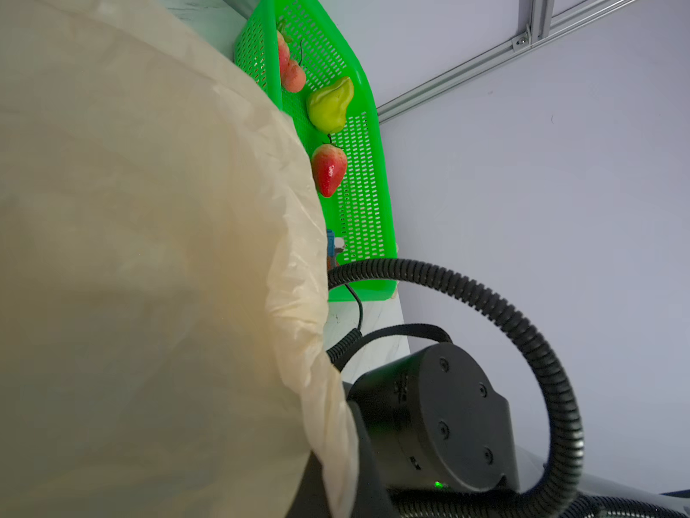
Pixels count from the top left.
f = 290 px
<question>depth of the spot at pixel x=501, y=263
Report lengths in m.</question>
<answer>about 0.670 meters</answer>
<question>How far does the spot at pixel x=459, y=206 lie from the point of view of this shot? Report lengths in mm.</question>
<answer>about 704 millimeters</answer>
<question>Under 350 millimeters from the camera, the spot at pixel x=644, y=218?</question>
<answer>nope</answer>
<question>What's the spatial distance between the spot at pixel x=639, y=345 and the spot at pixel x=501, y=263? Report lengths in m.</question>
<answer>about 0.276 meters</answer>
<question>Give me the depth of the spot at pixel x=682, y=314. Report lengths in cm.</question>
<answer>about 53.3 centimeters</answer>
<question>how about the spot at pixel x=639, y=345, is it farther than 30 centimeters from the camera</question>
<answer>yep</answer>
